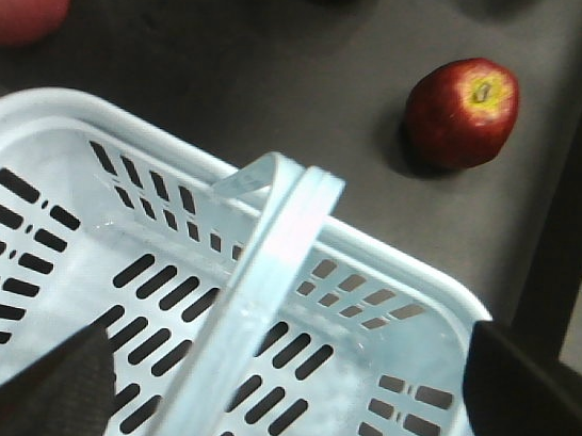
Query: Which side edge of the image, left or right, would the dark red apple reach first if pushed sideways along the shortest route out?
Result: Right.
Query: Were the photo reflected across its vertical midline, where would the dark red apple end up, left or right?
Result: Left.
